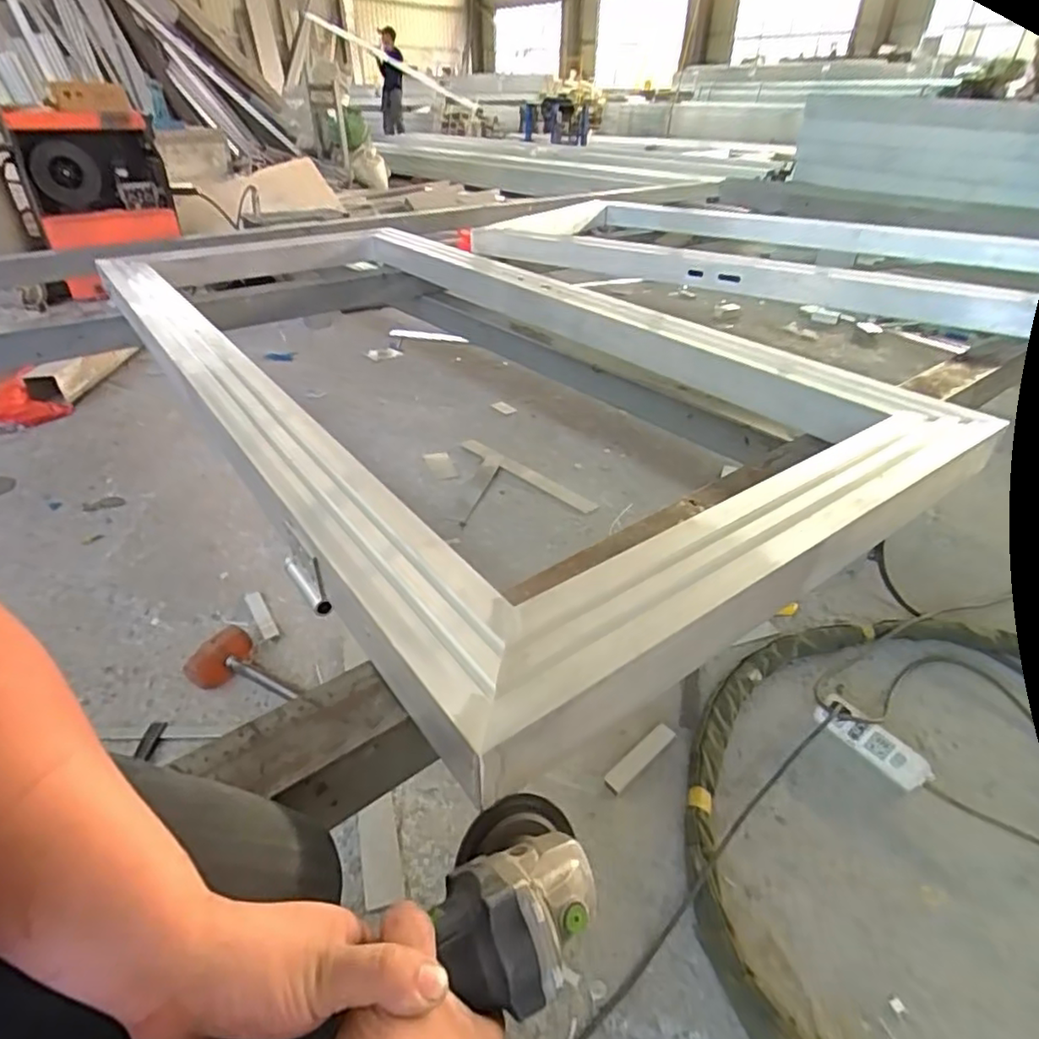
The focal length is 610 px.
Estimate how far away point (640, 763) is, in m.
0.943
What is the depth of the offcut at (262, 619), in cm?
119.9
